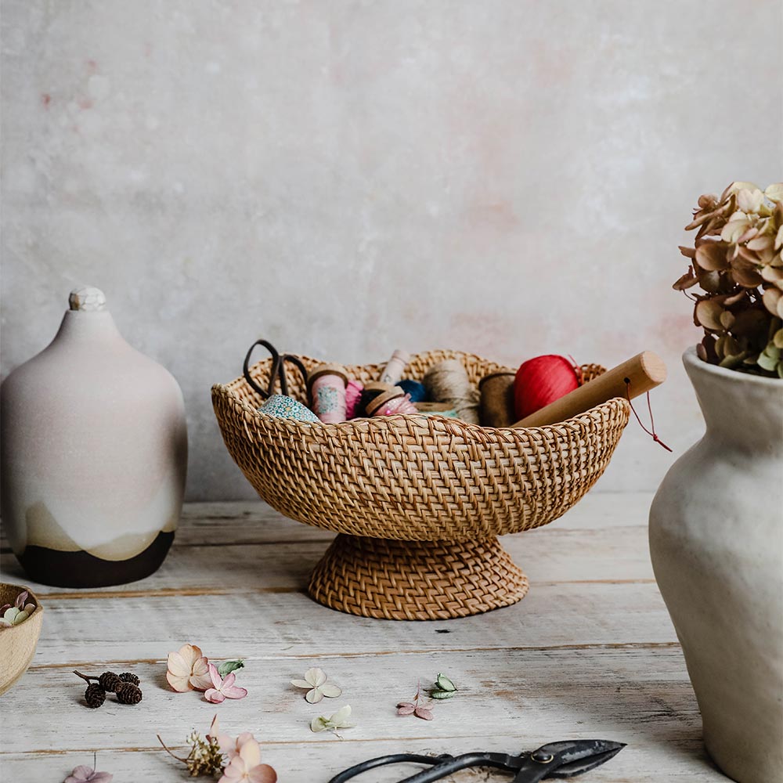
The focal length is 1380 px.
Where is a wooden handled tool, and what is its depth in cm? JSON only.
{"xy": [604, 390], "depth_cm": 94.3}
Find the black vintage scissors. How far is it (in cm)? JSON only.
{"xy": [274, 370], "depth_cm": 106.7}
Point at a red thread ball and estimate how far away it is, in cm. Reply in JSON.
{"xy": [543, 383], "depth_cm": 103.6}
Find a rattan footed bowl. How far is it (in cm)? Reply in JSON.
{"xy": [416, 492], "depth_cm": 89.8}
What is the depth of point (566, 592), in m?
1.02
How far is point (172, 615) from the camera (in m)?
0.97
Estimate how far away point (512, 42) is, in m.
1.19
